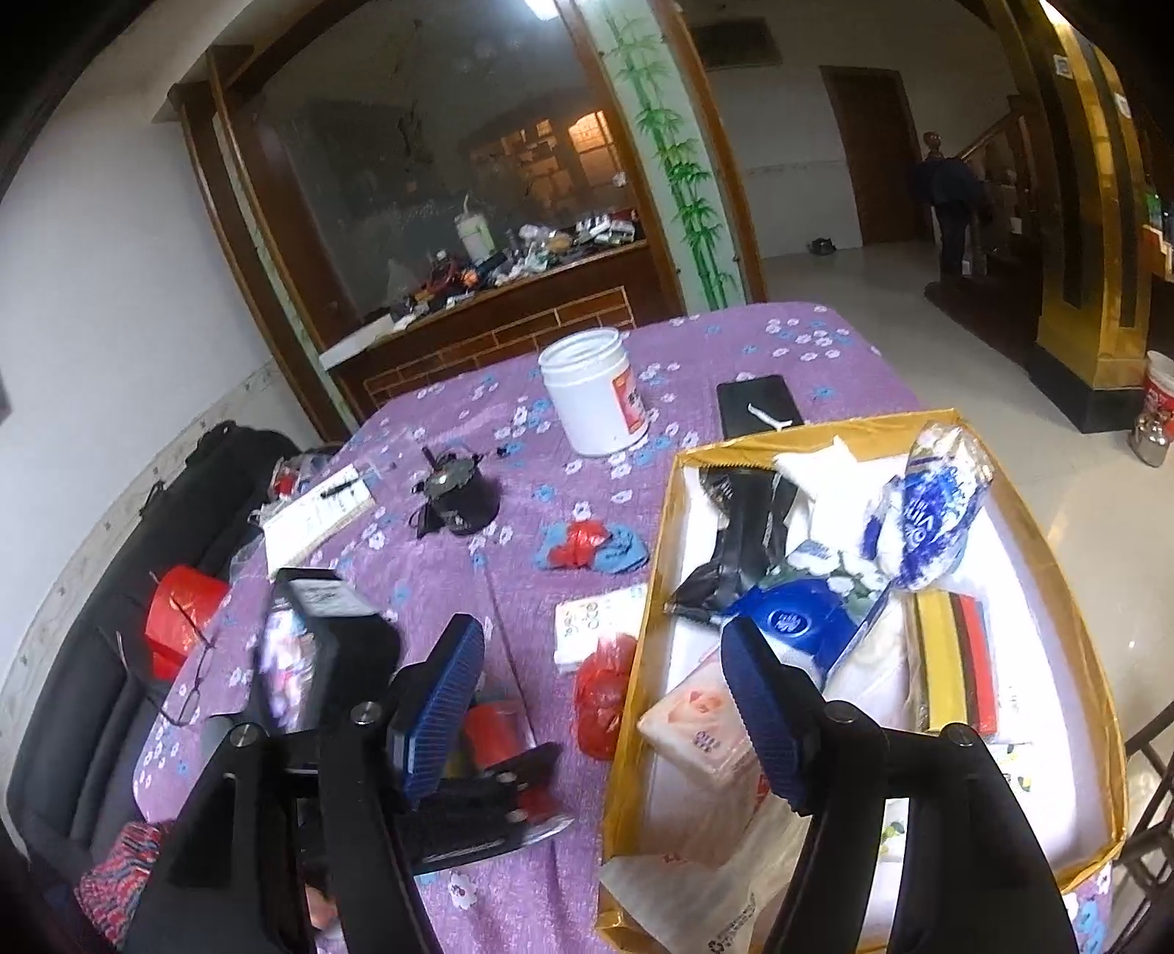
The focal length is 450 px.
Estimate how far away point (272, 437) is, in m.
1.326
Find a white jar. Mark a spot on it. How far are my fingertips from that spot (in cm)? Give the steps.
Where the fingertips would meet: at (602, 630), depth ≈ 12.9 cm
White jar: at (588, 379), depth ≈ 39.7 cm
Ahead = object depth - fingertip depth = 39.7 - 12.9 = 26.8 cm
Right of the fingertips ≈ -1.0 cm
Down from the fingertips ≈ -15.0 cm
Straight-line distance = √(ahead² + right² + down²) = √(26.8² + (-1.0)² + (-15.0)²) = 30.7 cm
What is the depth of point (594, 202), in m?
1.136
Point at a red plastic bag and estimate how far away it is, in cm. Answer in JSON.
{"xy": [601, 680], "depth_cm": 21.0}
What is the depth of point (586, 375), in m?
0.396
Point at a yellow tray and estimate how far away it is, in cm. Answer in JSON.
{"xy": [886, 435], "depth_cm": 28.3}
